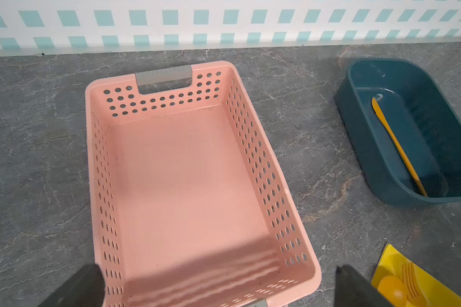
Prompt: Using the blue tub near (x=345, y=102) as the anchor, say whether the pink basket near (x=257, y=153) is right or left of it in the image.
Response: left

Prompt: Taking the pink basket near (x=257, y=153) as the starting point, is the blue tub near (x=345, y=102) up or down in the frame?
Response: up

